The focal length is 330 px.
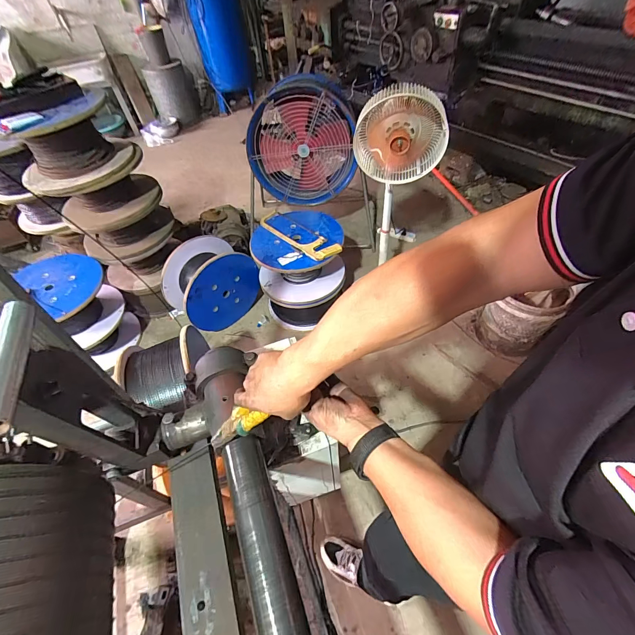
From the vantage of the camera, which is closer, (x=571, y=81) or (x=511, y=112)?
(x=571, y=81)

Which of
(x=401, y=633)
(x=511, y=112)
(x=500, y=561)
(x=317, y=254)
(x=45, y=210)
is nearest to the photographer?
(x=500, y=561)

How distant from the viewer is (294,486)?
82.1 centimetres

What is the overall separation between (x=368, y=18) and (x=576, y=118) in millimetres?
1450

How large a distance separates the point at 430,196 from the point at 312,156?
897 mm

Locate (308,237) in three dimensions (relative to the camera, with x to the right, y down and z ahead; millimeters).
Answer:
(-42, -352, 1462)

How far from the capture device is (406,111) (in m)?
1.02

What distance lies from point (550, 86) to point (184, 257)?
1837 mm

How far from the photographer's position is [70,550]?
1.475 ft

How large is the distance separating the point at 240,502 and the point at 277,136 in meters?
1.59

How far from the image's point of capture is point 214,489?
599 mm

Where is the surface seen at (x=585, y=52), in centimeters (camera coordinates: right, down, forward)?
(112.4, -110.8, 139.5)

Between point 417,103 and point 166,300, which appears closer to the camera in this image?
point 417,103

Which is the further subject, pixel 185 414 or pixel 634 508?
pixel 185 414

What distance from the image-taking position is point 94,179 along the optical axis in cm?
123.1

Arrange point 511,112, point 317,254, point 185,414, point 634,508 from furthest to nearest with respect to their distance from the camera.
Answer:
1. point 511,112
2. point 317,254
3. point 185,414
4. point 634,508

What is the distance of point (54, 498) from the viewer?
1.532 ft

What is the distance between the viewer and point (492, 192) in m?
2.15

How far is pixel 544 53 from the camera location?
1460mm

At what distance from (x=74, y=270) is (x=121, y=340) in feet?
1.24

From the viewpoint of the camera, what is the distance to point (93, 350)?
4.912ft

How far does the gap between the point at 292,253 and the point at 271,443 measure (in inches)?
34.81

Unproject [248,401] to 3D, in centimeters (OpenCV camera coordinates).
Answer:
(-9.3, 11.3, 45.1)
